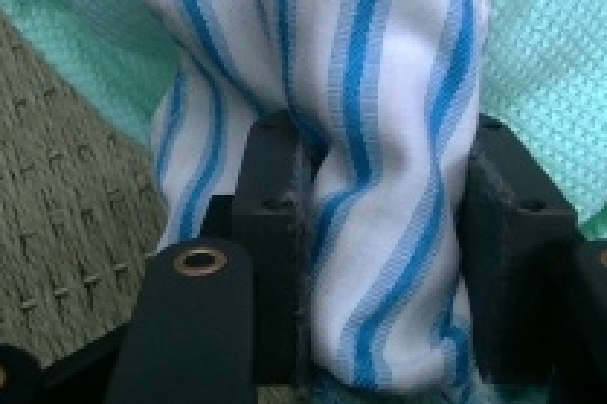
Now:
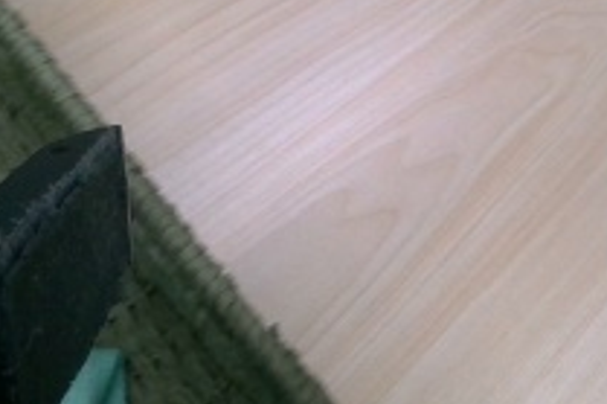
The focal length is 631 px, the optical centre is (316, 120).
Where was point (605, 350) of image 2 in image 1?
out of view
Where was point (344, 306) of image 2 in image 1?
out of view
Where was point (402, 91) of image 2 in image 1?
out of view
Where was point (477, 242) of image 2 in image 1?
out of view
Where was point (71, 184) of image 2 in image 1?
on the gripper
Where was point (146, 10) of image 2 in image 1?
out of view
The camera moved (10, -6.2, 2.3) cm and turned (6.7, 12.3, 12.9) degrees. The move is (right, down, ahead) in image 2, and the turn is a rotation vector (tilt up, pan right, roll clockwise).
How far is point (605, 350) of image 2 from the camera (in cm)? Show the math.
Same point in image 1: out of view, so can't triangulate
Estimated depth ≈ 25.3 cm
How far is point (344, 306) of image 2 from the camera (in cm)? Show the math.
Same point in image 1: out of view, so can't triangulate
Estimated depth ≈ 25.0 cm
